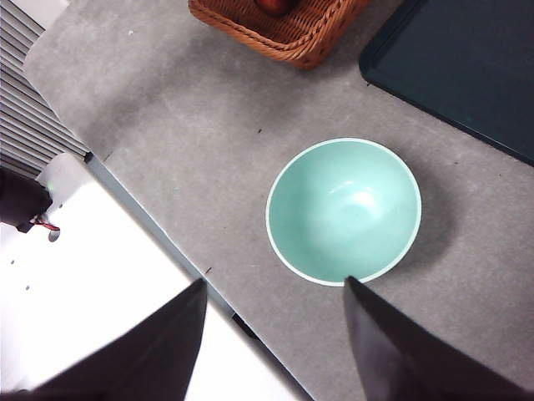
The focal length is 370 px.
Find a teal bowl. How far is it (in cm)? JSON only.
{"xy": [344, 210], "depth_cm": 34.0}
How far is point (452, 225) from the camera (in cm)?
30.9
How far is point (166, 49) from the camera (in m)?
0.52
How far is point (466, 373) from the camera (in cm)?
7.0
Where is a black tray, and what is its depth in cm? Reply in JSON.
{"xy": [455, 58], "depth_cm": 35.2}
